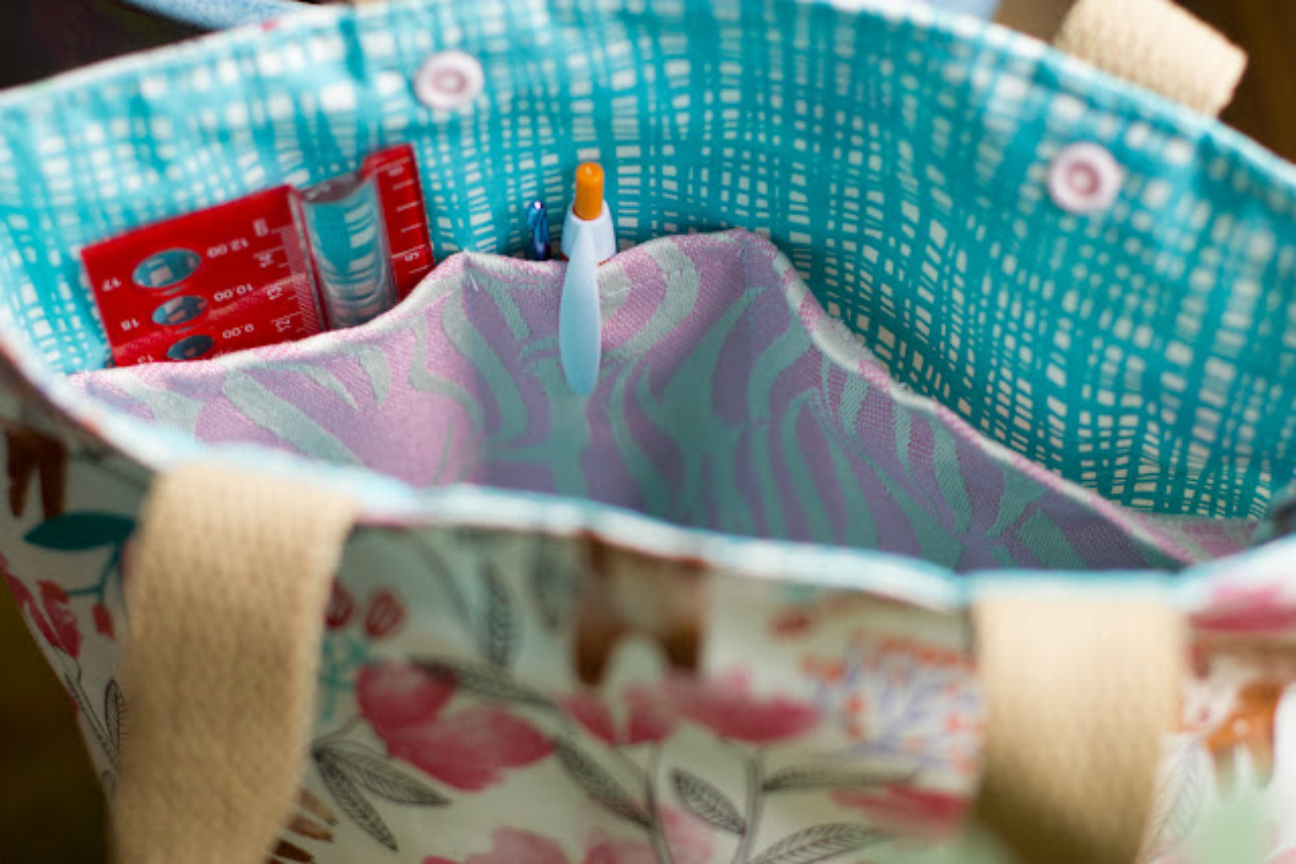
1. What depth would a depth sensor at the camera report for the red ruler, in inches? Leave out the unit.
15.7
2. For the log: distance between the red ruler at 239,272 and the pen with orange cap at 584,280, in inches? Leave out the unit.
2.9
